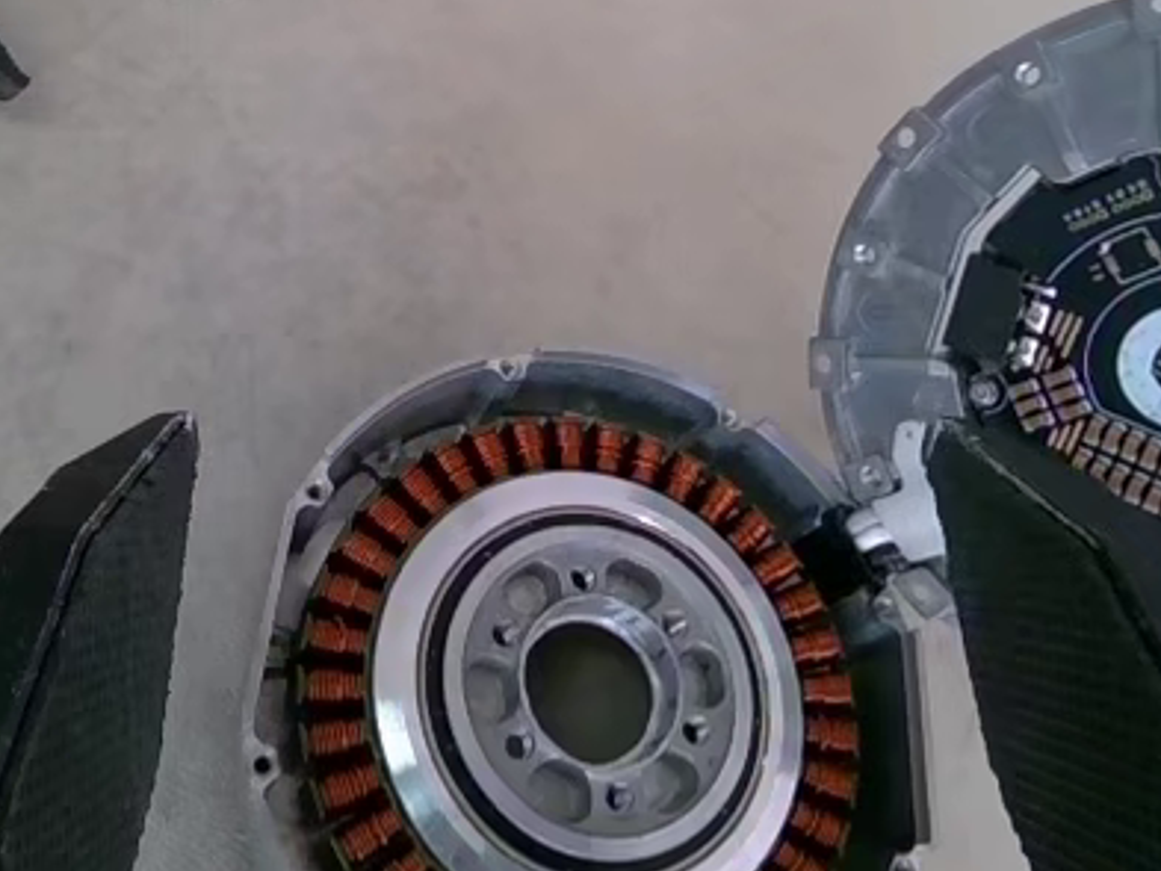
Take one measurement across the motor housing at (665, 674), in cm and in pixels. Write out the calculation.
Physical size: about 8.2 cm
Edge pixels: (258, 674), (914, 674)
Size in pixels = 914 - 258 = 656 px
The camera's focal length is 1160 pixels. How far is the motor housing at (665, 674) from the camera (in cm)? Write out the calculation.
Distance from the camera = focal length * physical size / size in pixels = 1160 * 8.2 / 656 = 14.5 cm
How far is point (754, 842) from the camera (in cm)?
13.2
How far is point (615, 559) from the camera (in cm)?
14.7
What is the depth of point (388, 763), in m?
0.129
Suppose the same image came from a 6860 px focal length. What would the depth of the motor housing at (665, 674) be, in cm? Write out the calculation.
Distance from the camera = focal length * physical size / size in pixels = 6860 * 8.2 / 656 = 85.7 cm
